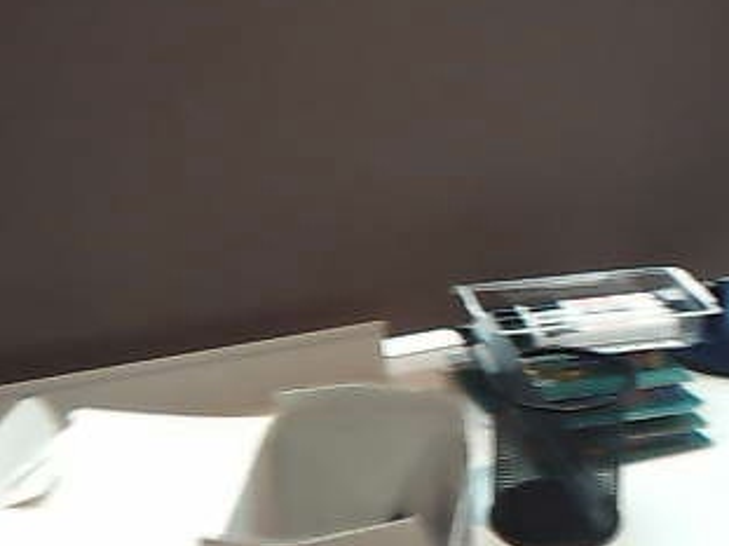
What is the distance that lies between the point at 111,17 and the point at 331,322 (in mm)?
278

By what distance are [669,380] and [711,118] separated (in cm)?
27.9

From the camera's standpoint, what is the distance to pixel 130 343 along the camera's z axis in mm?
806

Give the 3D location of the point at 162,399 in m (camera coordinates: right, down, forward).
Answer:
(-0.148, 0.093, 0.788)

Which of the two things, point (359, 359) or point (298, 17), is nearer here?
point (298, 17)

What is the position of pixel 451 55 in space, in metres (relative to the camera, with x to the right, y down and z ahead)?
(0.066, -0.163, 0.809)

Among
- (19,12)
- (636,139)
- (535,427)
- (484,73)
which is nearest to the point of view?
(535,427)

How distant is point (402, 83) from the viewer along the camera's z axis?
31.67 inches

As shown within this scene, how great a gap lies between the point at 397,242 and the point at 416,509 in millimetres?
426

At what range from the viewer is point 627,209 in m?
0.903

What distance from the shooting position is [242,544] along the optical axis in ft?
1.019

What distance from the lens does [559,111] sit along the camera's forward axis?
2.796 feet

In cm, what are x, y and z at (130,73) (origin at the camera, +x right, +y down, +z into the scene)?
(-15.8, -13.4, 74.4)

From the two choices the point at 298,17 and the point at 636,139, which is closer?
the point at 298,17

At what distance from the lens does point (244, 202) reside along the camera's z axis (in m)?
0.797

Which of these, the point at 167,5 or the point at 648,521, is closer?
the point at 648,521

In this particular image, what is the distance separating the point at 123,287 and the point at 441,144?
0.864ft

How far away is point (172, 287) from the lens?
2.627ft

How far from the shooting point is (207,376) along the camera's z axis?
0.795 m

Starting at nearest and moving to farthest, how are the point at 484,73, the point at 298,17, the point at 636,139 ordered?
1. the point at 298,17
2. the point at 484,73
3. the point at 636,139

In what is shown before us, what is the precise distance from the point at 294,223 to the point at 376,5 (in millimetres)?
170

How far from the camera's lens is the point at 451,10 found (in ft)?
2.616

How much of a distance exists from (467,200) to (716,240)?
0.252 meters
